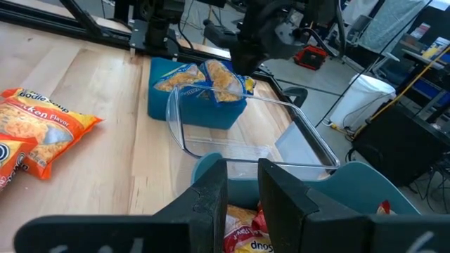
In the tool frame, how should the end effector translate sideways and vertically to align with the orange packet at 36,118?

left 24 cm, then down 3 cm

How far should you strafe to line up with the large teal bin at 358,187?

right 18 cm

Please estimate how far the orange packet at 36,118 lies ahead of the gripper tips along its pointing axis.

16 cm

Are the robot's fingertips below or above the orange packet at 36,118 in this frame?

below

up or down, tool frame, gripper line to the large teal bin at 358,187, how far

down 13 cm

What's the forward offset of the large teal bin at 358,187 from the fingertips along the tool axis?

17 cm

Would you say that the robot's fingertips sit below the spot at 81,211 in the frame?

no

